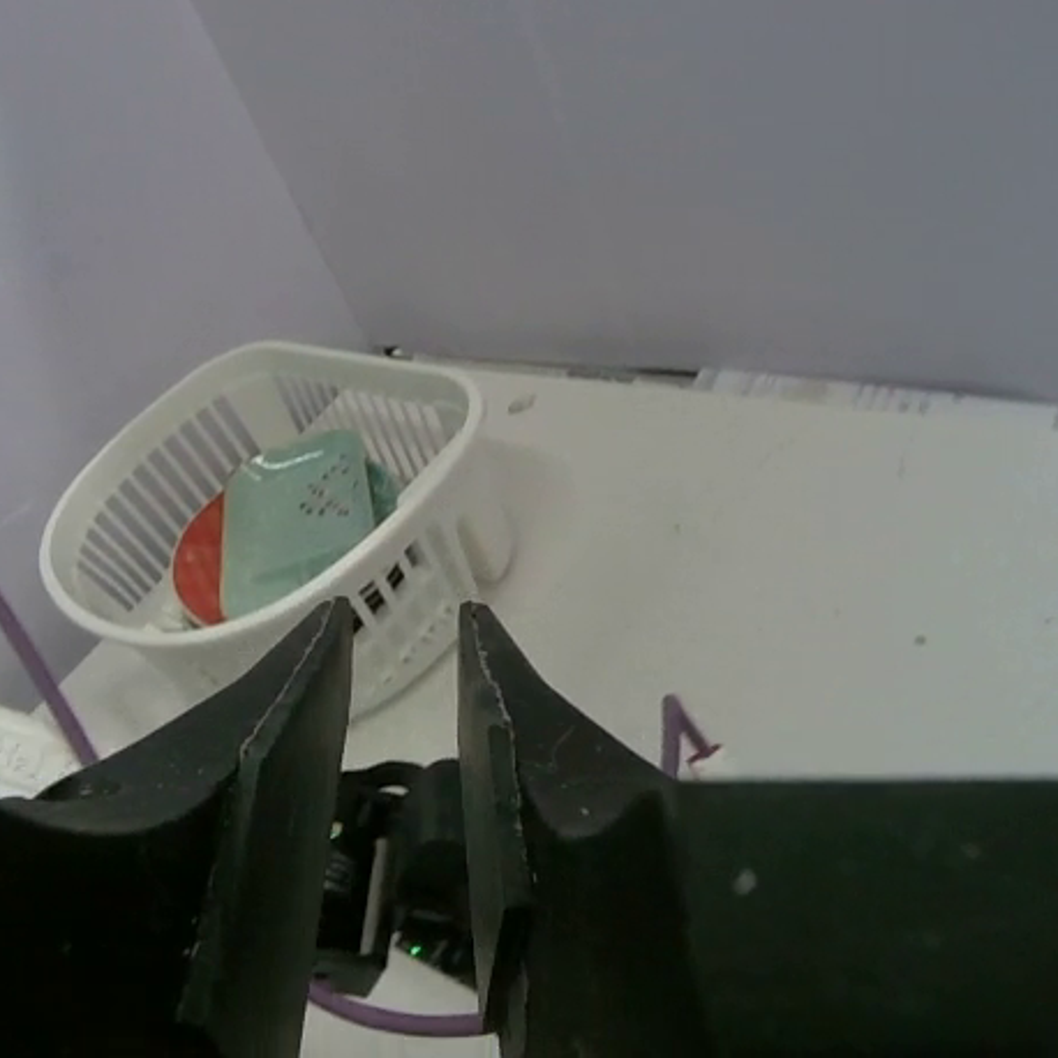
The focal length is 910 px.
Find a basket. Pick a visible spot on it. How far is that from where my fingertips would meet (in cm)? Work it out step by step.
Where the fingertips would meet: pixel (403, 618), depth ≈ 14.9 cm
Basket: pixel (269, 393), depth ≈ 93.1 cm
Forward = object depth − fingertip depth = 93.1 − 14.9 = 78.2 cm
Right of the fingertips ≈ -17.1 cm
Down from the fingertips ≈ -14.4 cm
Straight-line distance = √(forward² + right² + down²) = √(78.2² + (-17.1)² + (-14.4)²) = 81.3 cm
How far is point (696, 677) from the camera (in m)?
0.63
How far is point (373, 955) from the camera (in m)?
0.36
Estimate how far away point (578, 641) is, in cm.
69.2
